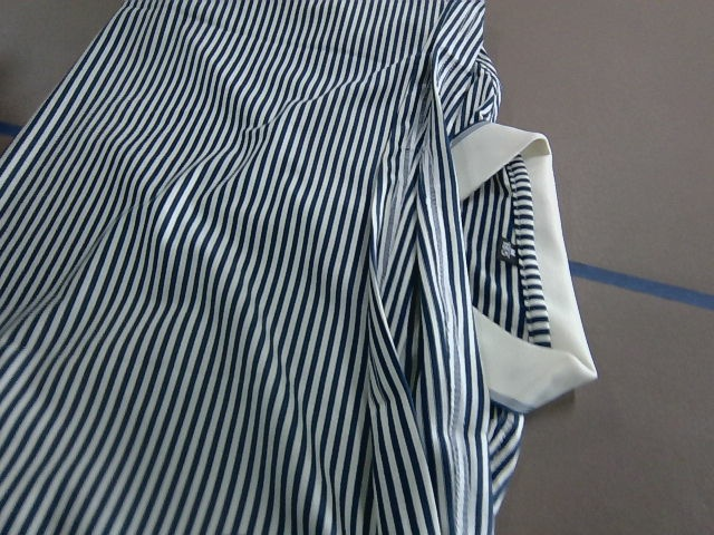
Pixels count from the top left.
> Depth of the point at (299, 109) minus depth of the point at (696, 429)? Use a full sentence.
From the viewpoint, the point at (299, 109) is farther than the point at (696, 429) by approximately 85 mm.
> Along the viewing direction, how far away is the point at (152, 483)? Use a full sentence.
The z-distance from the camera to the point at (152, 483) is 222 mm.
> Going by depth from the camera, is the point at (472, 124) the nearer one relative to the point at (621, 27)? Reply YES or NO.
YES
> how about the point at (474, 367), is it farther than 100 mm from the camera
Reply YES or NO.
YES
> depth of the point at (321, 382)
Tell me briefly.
The camera depth at the point at (321, 382) is 248 mm.
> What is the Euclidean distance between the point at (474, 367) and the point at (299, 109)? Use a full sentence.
Going straight from the point at (474, 367) to the point at (299, 109) covers 200 mm.
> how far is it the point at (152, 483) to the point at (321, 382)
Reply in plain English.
Straight-line distance, the point at (152, 483) to the point at (321, 382): 85 mm.
